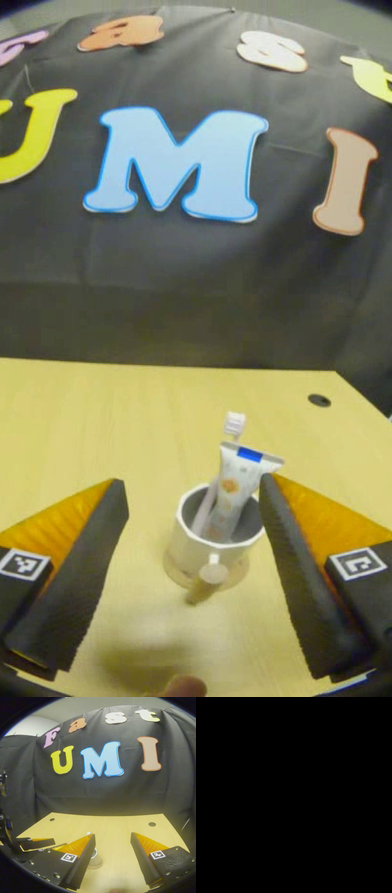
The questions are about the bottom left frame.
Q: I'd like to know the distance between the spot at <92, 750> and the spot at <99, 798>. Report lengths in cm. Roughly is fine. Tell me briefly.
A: They're about 46 cm apart.
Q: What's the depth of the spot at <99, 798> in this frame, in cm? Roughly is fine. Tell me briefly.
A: Its depth is about 73 cm.
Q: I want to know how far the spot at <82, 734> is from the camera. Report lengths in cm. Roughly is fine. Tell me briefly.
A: Roughly 64 cm.
